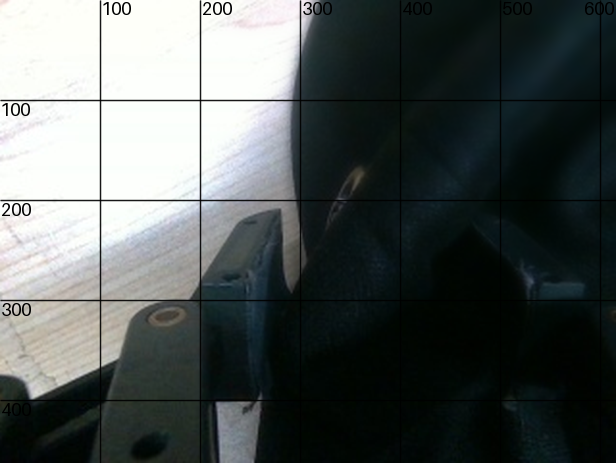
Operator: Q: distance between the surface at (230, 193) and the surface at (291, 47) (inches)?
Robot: 1.8
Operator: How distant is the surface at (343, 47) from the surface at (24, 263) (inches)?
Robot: 4.2
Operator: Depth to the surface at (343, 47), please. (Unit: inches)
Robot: 4.3
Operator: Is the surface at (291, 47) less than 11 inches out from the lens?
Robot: yes
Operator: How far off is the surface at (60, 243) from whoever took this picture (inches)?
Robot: 4.8
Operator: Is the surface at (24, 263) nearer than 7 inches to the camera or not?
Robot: yes
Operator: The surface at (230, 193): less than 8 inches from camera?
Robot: yes
